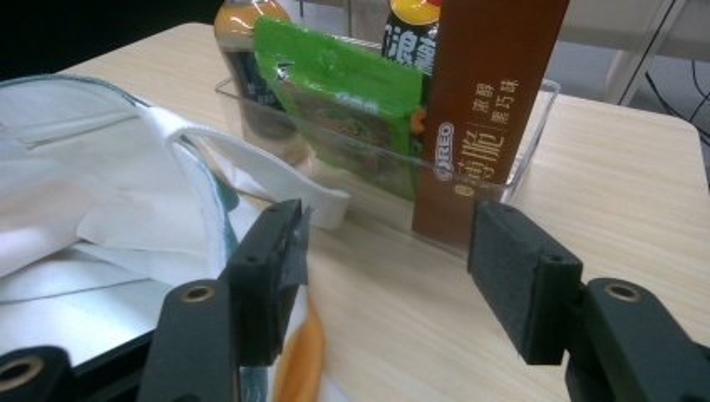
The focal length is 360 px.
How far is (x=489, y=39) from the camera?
16.8 cm

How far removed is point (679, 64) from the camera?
1837mm

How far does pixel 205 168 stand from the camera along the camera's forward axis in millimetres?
132

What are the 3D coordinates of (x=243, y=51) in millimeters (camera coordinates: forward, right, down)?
(268, -82, -113)

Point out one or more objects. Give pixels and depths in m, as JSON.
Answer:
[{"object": "brown Oreo box", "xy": [486, 108], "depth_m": 0.189}, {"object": "bag strap", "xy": [268, 183], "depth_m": 0.187}]

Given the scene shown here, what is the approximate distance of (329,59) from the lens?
0.673ft

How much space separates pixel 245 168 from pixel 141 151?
0.123m

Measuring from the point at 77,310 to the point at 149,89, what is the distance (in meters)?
0.345

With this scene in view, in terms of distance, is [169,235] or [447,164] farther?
[169,235]

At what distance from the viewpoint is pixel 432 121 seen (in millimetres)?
209

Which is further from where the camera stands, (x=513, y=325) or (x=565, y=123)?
(x=565, y=123)

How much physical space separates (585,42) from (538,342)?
1.640 metres

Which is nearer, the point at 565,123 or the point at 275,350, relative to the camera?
the point at 275,350

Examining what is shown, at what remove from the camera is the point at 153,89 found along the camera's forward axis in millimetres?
488

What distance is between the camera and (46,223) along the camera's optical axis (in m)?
0.264

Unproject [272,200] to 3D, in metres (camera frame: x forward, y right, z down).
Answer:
(0.319, -0.072, -0.003)

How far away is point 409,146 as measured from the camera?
229mm

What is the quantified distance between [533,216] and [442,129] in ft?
0.474
